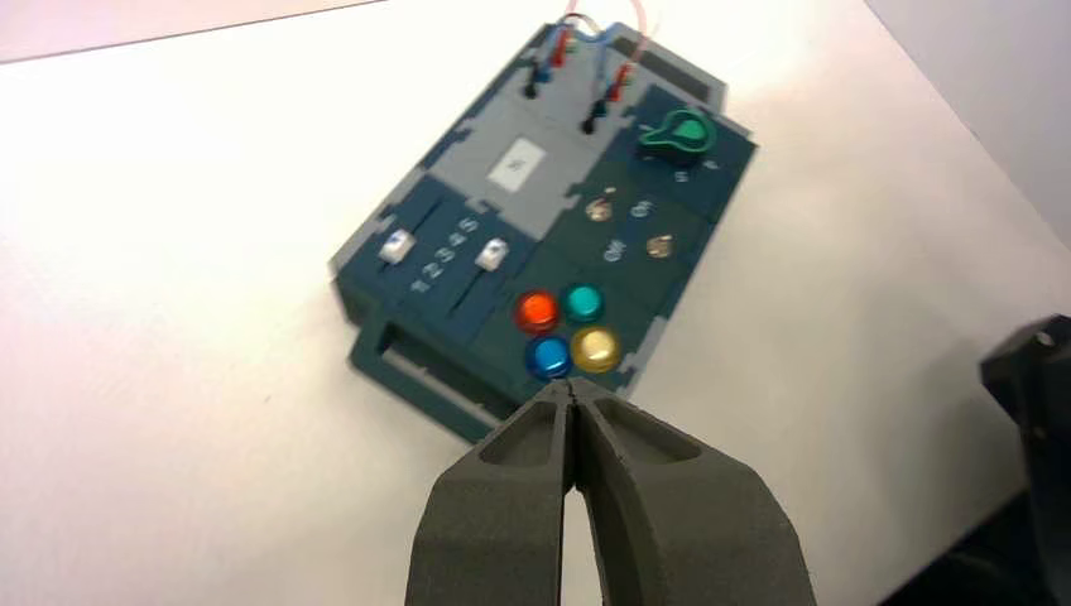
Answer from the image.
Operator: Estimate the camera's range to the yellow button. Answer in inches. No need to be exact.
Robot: About 15 inches.
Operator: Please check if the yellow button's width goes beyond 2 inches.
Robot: No.
